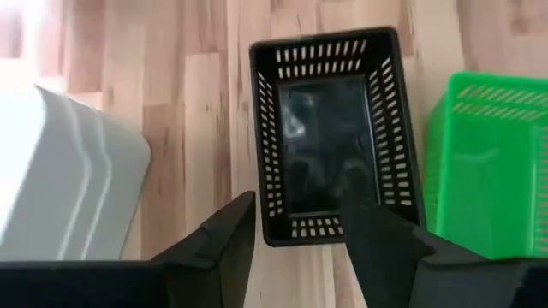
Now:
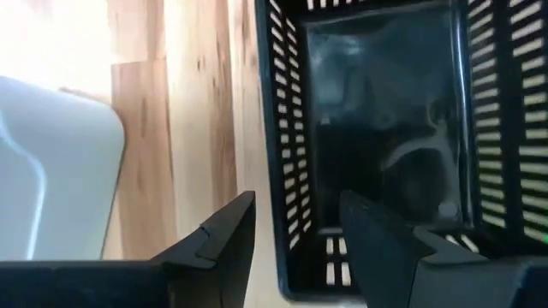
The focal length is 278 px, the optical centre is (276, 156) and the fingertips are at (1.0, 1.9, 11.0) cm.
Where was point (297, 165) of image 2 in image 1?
[273, 172]
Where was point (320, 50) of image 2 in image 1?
[287, 101]
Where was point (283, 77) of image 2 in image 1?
[265, 116]
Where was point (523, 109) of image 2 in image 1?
[394, 135]
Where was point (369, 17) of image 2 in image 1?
[317, 84]
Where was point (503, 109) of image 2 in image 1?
[387, 135]
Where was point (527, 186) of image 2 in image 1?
[401, 186]
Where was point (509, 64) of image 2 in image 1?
[386, 112]
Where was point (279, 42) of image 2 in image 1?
[263, 95]
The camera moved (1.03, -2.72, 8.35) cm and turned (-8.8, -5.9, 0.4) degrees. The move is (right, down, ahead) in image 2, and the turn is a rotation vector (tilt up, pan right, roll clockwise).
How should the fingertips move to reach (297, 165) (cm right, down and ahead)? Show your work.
Same point in image 1: (273, 172)
Lens distortion: small
Corrected for the turn = (273, 172) rotated by (8.8, 5.9, -0.4) degrees = (302, 129)
Shift in y = 129 - 165 = -36 px
Pixels from centre = 129 - 156 = -27 px
Depth = (focal length * move down - pixels from centre * move ahead) / shift = (278 * (-2.72) - (-27) * 8.35) / (-36) = (-756.16 - (-225.45)) / (-36) = -530.71 / (-36) = 14.7 cm
Right of the camera = (x - centre x) * depth / focal length = (297 - 276) * 14.7 / 278 = 1.1 cm
Down from the camera = (y - centre y) * depth / focal length = (165 - 156) * 14.7 / 278 = 0.5 cm
From the fingertips = (right, down, depth) - fingertips = (1.1, 0.5, 14.7) - (1.0, 1.9, 11.0) = (0.1, -1.4, 3.7) cm
If I closed now, would that point be between the fingertips? no
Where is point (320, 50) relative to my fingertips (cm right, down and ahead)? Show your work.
Same point in image 1: (287, 101)
Lens distortion: small
Corrected for the turn = (287, 101) rotated by (8.8, 5.9, -0.4) degrees = (317, 54)
Shift in y = 54 - 50 = 4 px, too small to triangulate
Depth ≈ 16.0 cm
Right of the camera = (x - centre x) * depth / focal length = (320 - 276) * 16.0 / 278 = 2.5 cm
Down from the camera = (y - centre y) * depth / focal length = (50 - 156) * 16.0 / 278 = -6.1 cm
From the fingertips = (right, down, depth) - fingertips = (2.5, -6.1, 16.0) - (1.0, 1.9, 11.0) = (1.5, -8.0, 5.0) cm
If I closed now, would that point be between the fingertips? no
